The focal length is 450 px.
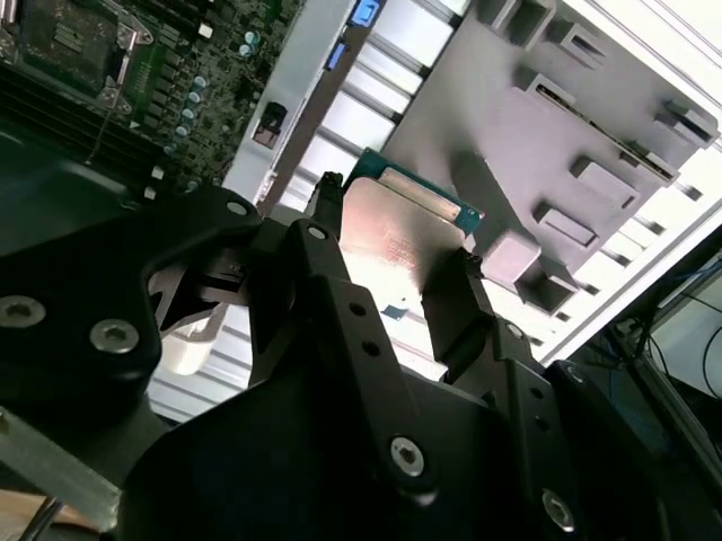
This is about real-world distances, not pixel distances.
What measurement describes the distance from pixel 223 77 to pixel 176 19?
46 millimetres

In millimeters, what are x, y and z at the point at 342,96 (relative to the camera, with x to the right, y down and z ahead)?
(-13, -134, 348)

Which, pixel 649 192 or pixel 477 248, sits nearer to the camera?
pixel 477 248

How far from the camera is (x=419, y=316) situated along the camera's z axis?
0.465 m

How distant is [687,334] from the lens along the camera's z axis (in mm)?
1353

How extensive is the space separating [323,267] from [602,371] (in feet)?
5.915

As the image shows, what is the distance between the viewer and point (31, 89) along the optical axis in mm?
328

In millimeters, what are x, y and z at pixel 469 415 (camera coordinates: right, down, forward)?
(21, 28, 85)

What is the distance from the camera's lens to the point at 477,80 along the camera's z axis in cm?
33.4

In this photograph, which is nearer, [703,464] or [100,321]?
[100,321]

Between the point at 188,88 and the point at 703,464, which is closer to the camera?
the point at 188,88

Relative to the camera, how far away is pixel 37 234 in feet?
0.945

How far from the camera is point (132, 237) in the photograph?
8.3 cm

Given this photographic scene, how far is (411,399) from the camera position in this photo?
72 mm

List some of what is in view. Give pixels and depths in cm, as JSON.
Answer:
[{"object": "cpu", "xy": [394, 242], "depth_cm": 14.7}]

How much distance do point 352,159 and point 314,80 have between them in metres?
0.192

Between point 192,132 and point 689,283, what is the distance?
4.165ft

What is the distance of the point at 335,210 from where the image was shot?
0.130 m
